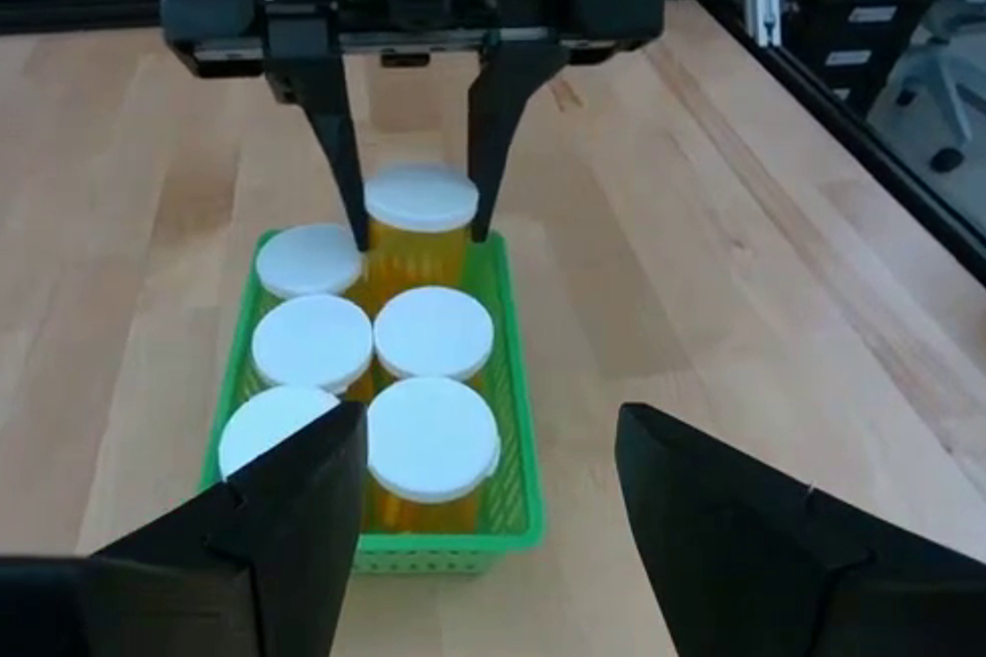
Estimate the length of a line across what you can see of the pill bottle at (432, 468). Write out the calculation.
Physical size ≈ 5.1 cm
Edge pixels: (431, 531), (434, 378)
Apparent size = sqrt((434 - 431)^2 + (531 - 378)^2) = 153 px
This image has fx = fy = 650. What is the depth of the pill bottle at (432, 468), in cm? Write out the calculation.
Distance = focal length * physical size / apparent size = 650 * 5.1 / 153 = 21.7 cm
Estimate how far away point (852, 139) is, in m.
0.461
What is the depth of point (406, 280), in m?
0.272
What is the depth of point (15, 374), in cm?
31.7
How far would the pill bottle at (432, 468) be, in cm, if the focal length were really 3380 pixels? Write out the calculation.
Distance = focal length * physical size / apparent size = 3380 * 5.1 / 153 = 112.7 cm
